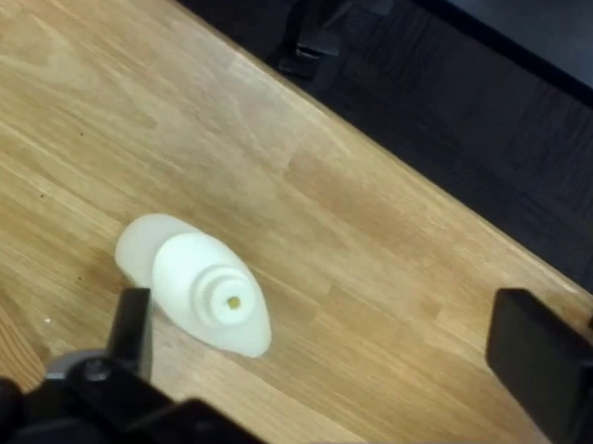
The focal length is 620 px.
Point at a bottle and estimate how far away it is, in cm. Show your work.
Position in the image: (194, 266)
Edges: (169, 319), (231, 249)
Apparent span = sqrt((231 - 169)**2 + (319 - 249)**2) = 94 px
Actual span ~ 2.9 cm
Distance = focal length * actual span / apparent span = 620 * 2.9 / 94 = 19.1 cm
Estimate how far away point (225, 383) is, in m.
0.272
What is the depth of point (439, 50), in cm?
111.0
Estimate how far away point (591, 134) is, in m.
1.192
